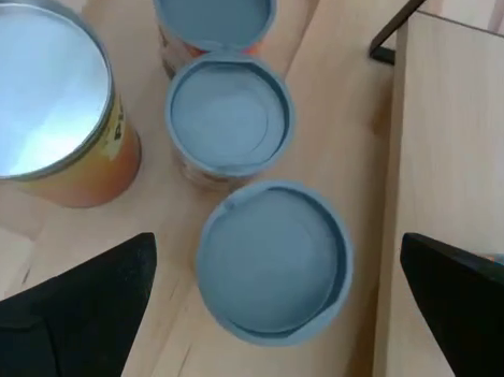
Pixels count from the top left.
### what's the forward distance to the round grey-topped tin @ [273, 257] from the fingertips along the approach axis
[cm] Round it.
3 centimeters

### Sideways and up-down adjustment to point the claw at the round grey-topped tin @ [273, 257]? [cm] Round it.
left: 0 centimeters, down: 2 centimeters

